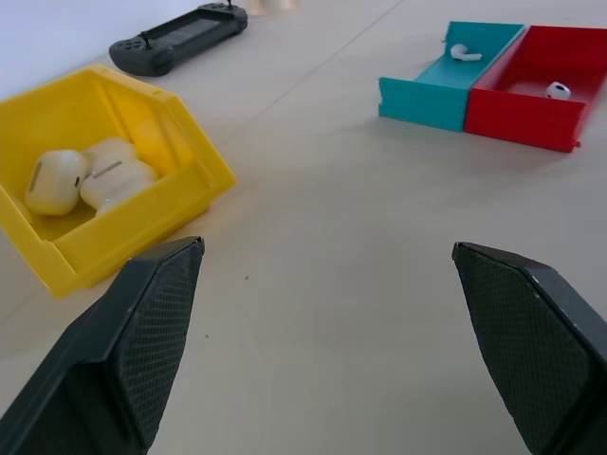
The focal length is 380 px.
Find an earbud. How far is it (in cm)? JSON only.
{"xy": [60, 171], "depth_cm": 28.9}
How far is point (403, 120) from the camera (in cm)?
34.0
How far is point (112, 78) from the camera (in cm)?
30.9
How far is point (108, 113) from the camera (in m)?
0.34
